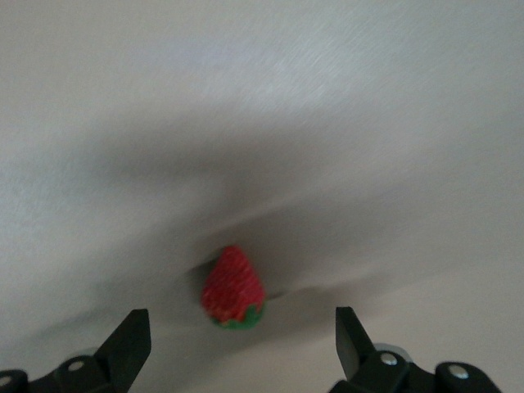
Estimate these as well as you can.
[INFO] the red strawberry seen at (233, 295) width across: 29mm
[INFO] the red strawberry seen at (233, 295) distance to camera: 146mm
